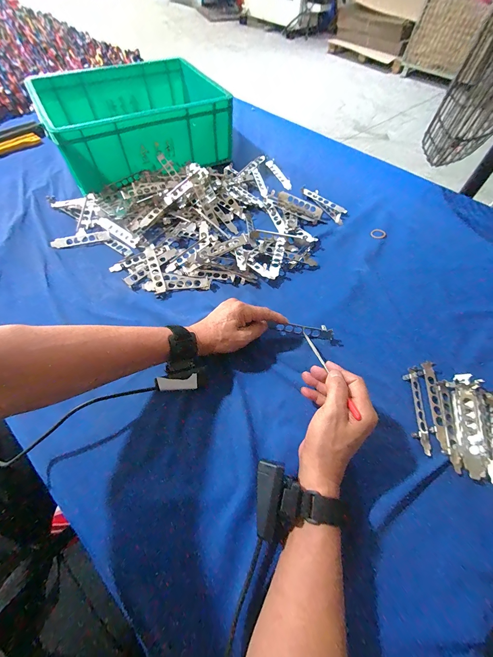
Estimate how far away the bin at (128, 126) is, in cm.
67.8
